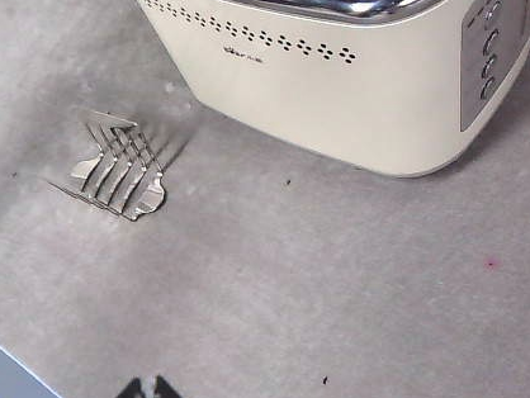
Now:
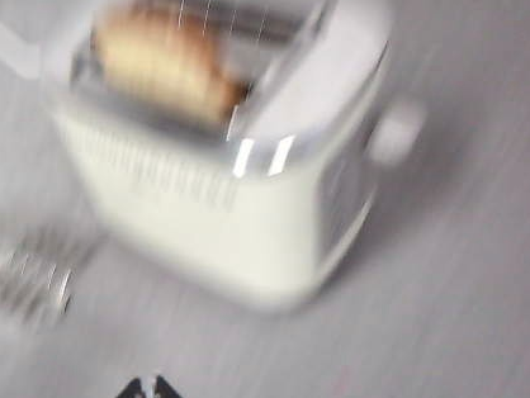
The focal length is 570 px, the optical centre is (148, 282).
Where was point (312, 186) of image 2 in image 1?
[459, 25]
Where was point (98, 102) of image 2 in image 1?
out of view
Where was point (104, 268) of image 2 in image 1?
[202, 153]
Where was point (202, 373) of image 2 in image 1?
[317, 263]
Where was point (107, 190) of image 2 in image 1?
[199, 62]
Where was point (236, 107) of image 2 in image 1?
out of view
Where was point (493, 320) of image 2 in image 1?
out of view
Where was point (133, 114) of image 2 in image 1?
out of view
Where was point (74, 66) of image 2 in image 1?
out of view
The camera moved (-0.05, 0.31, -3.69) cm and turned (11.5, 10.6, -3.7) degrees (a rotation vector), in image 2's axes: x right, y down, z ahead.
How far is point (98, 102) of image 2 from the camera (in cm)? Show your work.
Match in image 1: out of view, so can't triangulate
Depth by eye ≈ 41.5 cm
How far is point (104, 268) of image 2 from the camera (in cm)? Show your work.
Match in image 1: (202, 153)
Lens distortion: small
With the camera's turn undone = (202, 153) rotated by (-11.5, -10.6, 3.7) degrees = (100, 270)
Shift in x = 100 − 104 = -4 px, too small to triangulate
Depth by eye ≈ 56.4 cm
